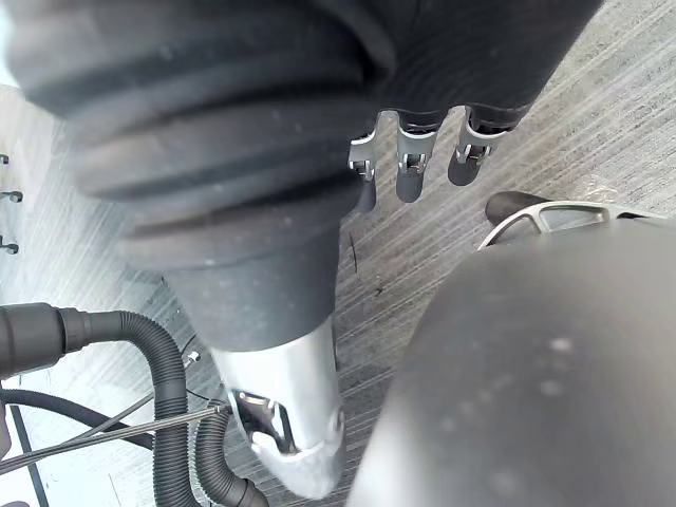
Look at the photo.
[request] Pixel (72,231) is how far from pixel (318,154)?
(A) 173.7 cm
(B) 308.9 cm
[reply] (A) 173.7 cm
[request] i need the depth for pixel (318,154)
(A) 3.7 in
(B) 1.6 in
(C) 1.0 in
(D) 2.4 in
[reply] (D) 2.4 in
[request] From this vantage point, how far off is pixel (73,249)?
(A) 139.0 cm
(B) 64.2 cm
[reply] (A) 139.0 cm
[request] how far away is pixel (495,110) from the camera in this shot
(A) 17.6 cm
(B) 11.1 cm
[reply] (B) 11.1 cm
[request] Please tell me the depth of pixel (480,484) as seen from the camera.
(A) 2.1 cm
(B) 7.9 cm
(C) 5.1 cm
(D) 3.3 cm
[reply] (B) 7.9 cm
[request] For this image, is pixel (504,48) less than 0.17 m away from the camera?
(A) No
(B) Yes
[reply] (B) Yes
